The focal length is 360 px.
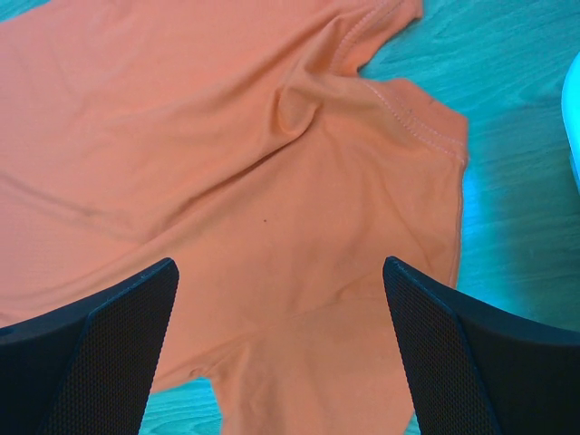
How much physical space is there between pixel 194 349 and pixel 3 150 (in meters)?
0.31

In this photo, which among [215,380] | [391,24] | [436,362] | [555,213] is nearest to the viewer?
[436,362]

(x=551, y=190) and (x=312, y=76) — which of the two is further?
(x=312, y=76)

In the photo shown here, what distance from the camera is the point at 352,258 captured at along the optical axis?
0.28m

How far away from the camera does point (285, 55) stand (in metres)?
0.29

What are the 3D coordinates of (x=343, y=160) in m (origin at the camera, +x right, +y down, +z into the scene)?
(0.040, -0.046, 0.280)

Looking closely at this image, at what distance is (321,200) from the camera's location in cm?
28.5

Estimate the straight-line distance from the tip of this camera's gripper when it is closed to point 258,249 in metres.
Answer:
0.15

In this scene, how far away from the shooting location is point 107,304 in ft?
0.31

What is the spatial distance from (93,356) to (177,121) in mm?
273

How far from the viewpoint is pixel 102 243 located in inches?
13.68

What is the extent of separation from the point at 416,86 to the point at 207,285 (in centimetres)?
23.6

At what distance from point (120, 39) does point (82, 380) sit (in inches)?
14.14

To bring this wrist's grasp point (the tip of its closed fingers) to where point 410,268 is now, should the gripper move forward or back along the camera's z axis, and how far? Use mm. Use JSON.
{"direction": "back", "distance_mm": 20}

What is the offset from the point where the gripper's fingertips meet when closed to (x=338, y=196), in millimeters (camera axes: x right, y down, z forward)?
(42, -38, 132)

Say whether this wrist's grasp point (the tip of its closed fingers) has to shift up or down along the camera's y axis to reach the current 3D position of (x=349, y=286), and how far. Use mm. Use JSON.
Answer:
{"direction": "down", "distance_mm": 33}

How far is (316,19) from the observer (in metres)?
0.29

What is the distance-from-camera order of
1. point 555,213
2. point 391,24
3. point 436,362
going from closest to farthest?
point 436,362 → point 555,213 → point 391,24

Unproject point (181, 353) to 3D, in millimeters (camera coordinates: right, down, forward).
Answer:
(-100, 122, 320)

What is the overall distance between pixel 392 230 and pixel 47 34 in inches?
16.00

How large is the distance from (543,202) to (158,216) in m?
0.31

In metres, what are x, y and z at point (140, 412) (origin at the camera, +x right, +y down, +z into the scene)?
(-0.049, 0.063, 0.114)

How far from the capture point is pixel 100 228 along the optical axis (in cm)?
34.9

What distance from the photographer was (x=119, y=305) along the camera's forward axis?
100 millimetres

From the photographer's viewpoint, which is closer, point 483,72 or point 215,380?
point 483,72

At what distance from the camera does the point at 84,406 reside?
0.275ft

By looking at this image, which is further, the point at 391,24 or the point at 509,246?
the point at 391,24
